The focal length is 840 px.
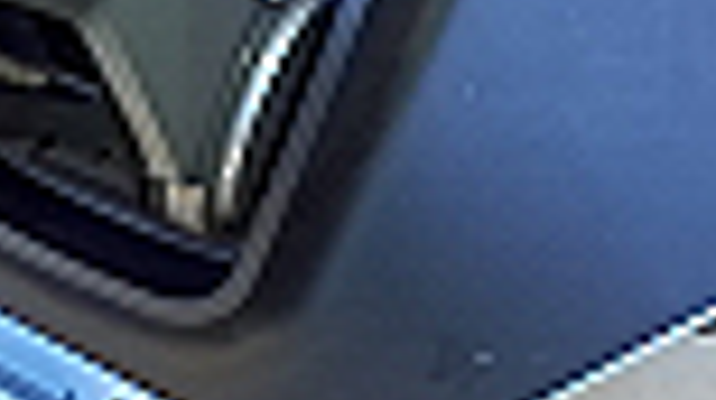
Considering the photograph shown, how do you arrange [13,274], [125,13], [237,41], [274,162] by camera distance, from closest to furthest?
[125,13] < [237,41] < [274,162] < [13,274]

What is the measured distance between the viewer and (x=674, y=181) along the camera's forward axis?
0.378m

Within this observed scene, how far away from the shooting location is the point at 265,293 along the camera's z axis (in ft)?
1.333

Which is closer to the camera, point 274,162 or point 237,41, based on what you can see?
point 237,41

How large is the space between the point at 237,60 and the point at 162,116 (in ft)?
0.146

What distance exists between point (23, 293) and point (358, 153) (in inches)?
8.12

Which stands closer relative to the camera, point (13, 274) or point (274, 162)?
point (274, 162)

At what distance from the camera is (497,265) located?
0.390 metres

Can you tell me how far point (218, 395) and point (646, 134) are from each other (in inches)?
9.09

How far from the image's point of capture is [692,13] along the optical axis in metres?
0.372

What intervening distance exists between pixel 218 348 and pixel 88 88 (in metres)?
0.187

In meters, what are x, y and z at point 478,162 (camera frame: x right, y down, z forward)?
(0.051, -0.016, 0.386)

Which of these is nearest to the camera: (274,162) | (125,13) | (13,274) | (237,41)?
(125,13)

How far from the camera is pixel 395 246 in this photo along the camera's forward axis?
0.393 m

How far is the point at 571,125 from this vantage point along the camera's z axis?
0.380m

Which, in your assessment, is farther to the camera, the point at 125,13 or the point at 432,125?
the point at 432,125

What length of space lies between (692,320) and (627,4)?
135 mm

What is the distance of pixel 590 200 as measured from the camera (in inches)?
15.07

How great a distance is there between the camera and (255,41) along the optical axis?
0.322m

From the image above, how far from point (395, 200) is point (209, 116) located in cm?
10.9

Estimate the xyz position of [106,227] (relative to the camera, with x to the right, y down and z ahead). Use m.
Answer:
(-0.134, 0.015, 0.435)

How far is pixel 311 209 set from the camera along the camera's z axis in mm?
396

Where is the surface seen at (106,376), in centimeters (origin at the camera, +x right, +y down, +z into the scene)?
(-13.4, 9.5, 43.2)
